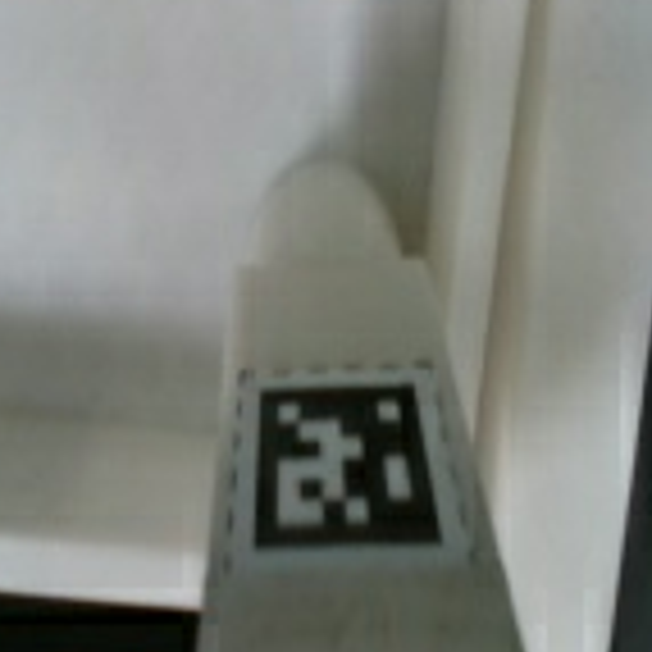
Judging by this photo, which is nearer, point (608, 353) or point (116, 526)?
point (608, 353)

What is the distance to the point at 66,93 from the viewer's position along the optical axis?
0.13m

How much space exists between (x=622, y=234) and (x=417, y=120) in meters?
0.04

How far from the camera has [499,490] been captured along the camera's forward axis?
0.13 m

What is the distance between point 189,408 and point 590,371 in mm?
78

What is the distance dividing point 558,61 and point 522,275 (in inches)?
0.77

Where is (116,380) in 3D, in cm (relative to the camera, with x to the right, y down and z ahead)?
(-4.4, 0.6, 14.8)

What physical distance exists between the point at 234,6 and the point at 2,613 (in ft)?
0.29

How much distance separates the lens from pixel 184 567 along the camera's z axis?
13.9 cm

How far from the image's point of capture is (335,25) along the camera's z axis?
0.13 meters

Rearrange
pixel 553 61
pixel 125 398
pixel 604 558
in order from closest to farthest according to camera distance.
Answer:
pixel 553 61, pixel 604 558, pixel 125 398

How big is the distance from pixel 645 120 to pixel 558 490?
37mm

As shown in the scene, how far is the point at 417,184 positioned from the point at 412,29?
0.66 inches

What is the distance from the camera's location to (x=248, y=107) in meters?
0.14

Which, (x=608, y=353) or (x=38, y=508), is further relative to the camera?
(x=38, y=508)

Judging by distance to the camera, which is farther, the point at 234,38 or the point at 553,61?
the point at 234,38

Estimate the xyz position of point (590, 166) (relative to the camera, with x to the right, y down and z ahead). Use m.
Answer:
(0.040, -0.014, 0.111)

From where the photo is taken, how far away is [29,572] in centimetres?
13.6

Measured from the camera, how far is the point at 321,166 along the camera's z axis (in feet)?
0.45

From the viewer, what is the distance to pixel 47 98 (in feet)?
0.44

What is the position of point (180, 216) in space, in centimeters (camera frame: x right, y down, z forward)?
(-2.9, -1.2, 14.0)

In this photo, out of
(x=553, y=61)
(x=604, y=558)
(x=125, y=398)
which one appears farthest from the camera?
(x=125, y=398)

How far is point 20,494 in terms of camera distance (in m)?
0.14
